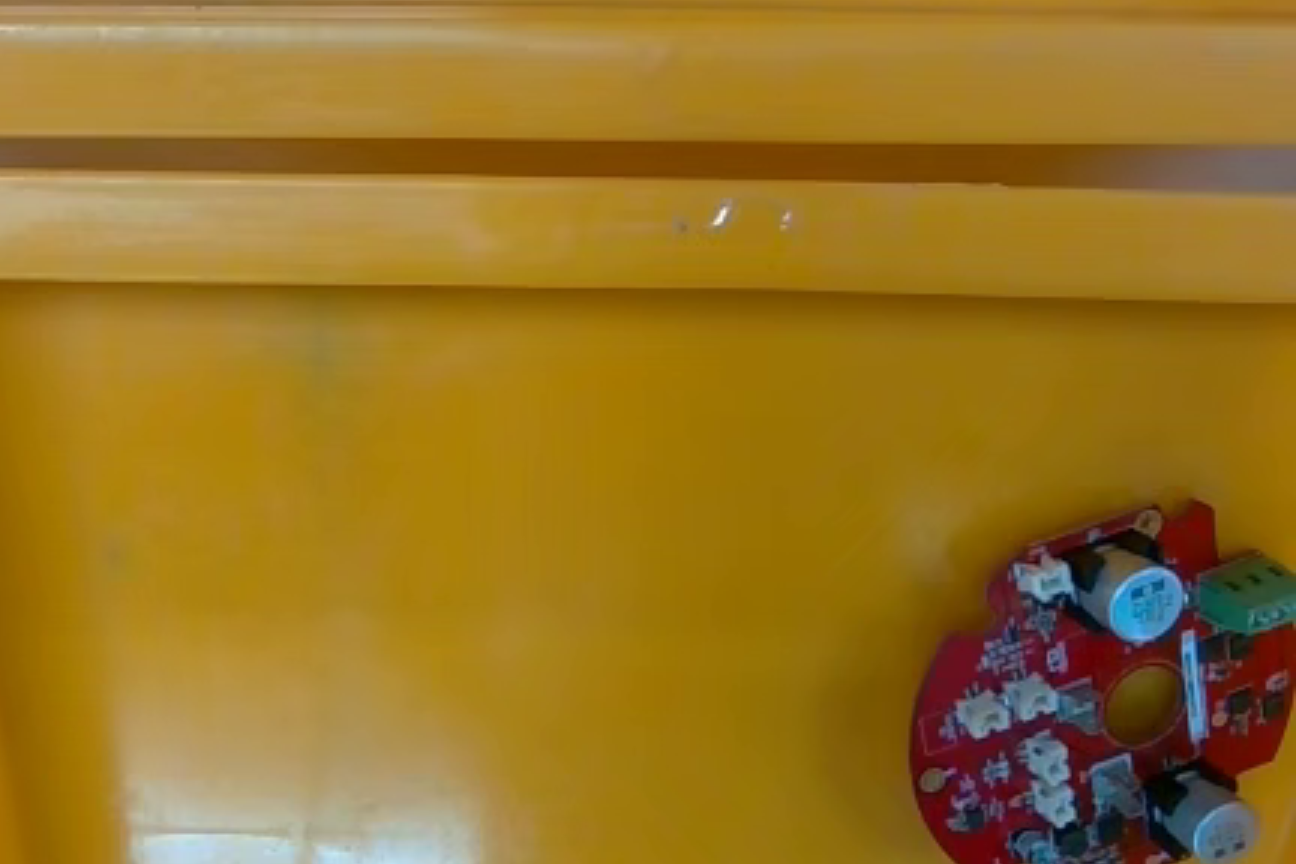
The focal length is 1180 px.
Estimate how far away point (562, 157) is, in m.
0.161
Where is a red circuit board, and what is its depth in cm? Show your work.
Position in the image: (967, 799)
Opposite edges: (949, 852), (1193, 608)
Apparent size = √((1193 − 949)² + (852 − 608)²) = 345 px
Real size ≈ 7.4 cm
Distance from the camera = focal length × real size ÷ apparent size = 1180 × 7.4 ÷ 345 = 25.3 cm
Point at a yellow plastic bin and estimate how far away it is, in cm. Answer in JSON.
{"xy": [433, 391], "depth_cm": 23.7}
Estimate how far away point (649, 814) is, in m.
0.275
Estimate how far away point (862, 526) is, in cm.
24.8
